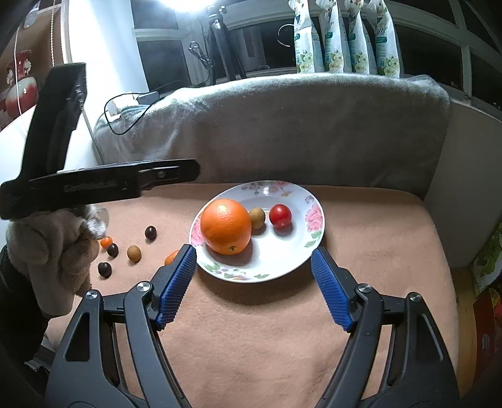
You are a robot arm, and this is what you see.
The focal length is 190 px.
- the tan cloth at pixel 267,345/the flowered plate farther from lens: the flowered plate
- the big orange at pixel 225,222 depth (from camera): 0.214m
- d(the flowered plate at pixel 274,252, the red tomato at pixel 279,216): 0.048m
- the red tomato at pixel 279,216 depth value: 0.249m
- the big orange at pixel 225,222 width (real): 0.061m
